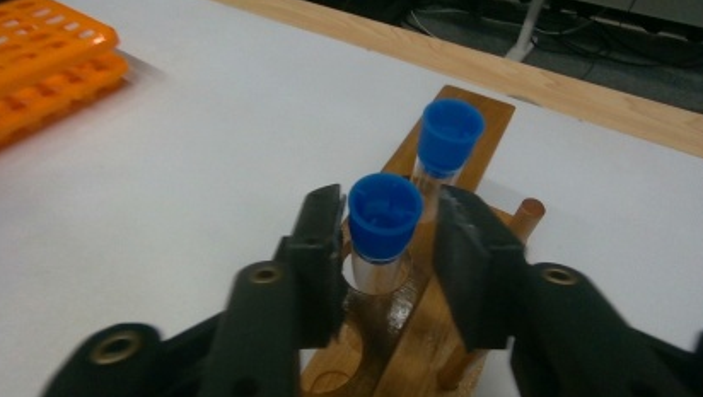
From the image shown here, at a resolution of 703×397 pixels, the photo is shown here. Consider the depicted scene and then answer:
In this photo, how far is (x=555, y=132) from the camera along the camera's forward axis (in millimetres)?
287

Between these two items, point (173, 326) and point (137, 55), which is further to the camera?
point (137, 55)

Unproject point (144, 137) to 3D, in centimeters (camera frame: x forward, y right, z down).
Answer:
(28.4, -15.9, -4.7)

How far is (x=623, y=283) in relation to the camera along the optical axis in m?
0.204

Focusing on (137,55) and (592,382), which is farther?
(137,55)

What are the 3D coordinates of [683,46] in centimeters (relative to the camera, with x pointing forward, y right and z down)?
(156.5, 141.5, -64.8)

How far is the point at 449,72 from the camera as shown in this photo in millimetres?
378

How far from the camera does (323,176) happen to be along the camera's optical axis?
25.8cm

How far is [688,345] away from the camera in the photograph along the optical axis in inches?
7.21

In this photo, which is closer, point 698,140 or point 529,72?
point 698,140

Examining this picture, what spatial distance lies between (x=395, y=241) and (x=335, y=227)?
1.3 cm

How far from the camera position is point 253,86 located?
12.87 inches

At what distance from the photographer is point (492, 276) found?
0.071 meters

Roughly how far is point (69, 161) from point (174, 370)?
0.277 meters

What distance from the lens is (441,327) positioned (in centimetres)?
17.4

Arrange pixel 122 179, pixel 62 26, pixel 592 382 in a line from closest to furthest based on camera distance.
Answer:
1. pixel 592 382
2. pixel 122 179
3. pixel 62 26

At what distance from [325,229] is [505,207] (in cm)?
19.3

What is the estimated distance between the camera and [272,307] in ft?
0.201

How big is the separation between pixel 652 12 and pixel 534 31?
470 millimetres

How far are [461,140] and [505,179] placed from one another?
0.176 m

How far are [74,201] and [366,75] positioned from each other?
24.5 centimetres

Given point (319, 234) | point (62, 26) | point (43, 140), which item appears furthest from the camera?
point (62, 26)

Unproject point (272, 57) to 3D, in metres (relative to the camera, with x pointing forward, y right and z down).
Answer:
(0.359, -0.077, -0.138)
